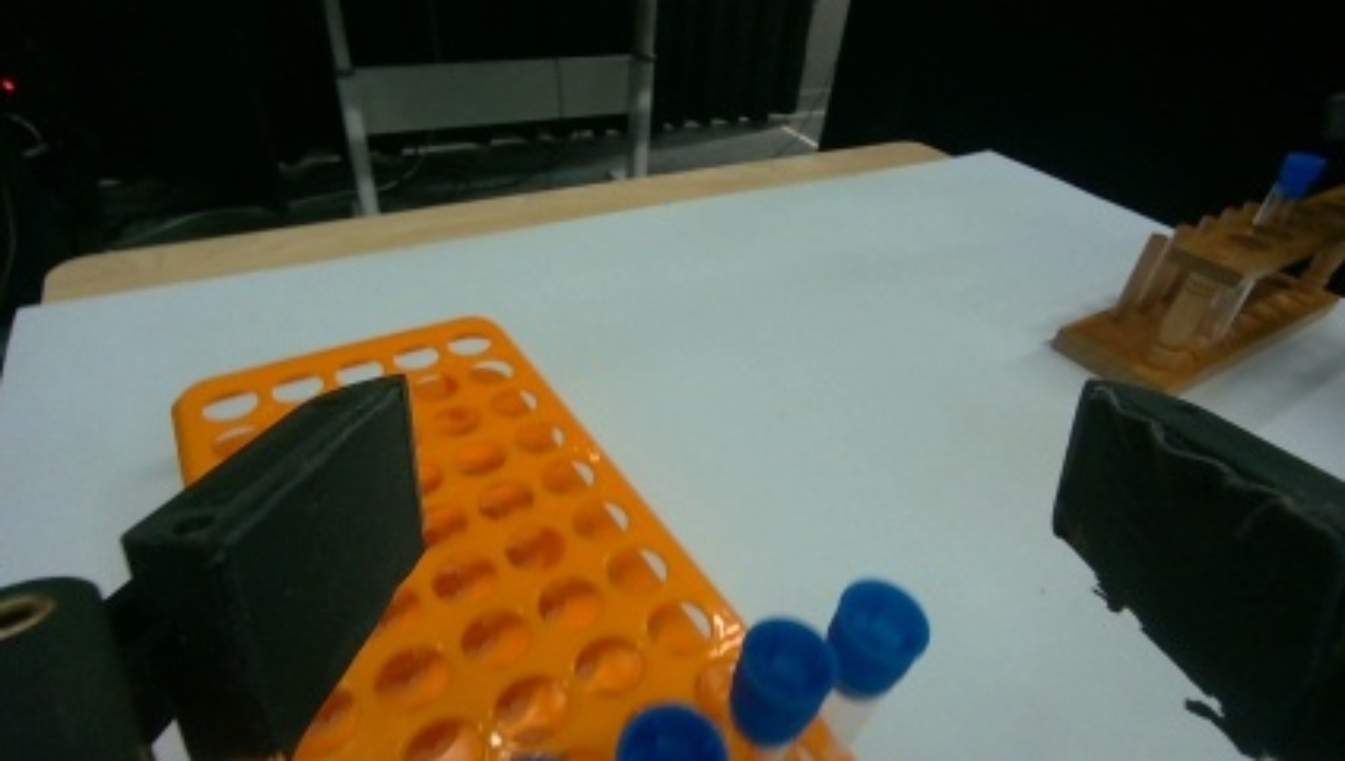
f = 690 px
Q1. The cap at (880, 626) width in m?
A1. 0.017

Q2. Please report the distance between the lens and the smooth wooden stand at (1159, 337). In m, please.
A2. 0.386

